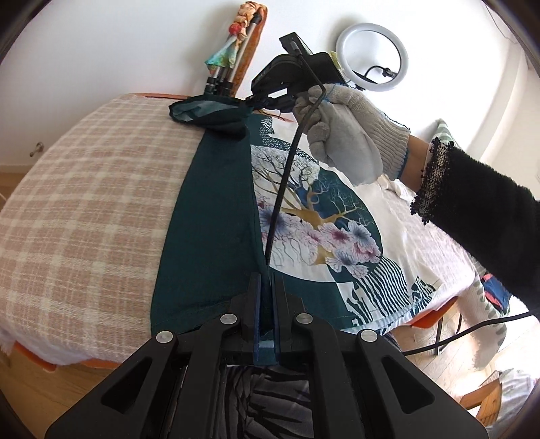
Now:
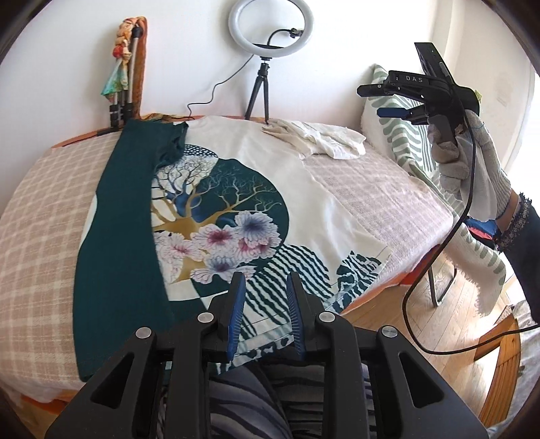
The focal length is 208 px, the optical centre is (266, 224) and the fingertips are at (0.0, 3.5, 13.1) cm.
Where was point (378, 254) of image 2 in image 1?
[433, 283]
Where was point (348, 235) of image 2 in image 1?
[415, 263]
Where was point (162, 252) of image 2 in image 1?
[298, 234]
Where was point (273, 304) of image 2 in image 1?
[381, 299]
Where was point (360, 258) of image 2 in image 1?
[422, 283]
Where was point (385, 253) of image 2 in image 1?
[438, 284]
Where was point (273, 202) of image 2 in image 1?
[368, 220]
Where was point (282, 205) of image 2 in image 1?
[374, 225]
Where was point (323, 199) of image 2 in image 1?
[400, 228]
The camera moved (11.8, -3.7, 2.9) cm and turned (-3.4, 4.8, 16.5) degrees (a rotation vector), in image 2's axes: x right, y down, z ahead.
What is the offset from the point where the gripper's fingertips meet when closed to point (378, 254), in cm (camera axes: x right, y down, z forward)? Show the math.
Same point in image 1: (433, 283)
Lens distortion: too large to triangulate
Estimated depth ~ 24.3 cm
Right of the camera ~ 14.7 cm
Down from the camera ~ 4.0 cm
Offset = (right, down, depth) - fingertips = (14.7, 4.0, 24.3) - (0.0, 3.5, 13.1) = (14.7, 0.5, 11.2) cm
Between the fingers? no
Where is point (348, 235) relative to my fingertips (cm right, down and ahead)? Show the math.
Same point in image 1: (415, 263)
Lens distortion: too large to triangulate
Estimated depth ~ 26.9 cm
Right of the camera ~ 11.3 cm
Down from the camera ~ 1.6 cm
Offset = (right, down, depth) - fingertips = (11.3, 1.6, 26.9) - (0.0, 3.5, 13.1) = (11.3, -1.9, 13.8) cm
Between the fingers? no
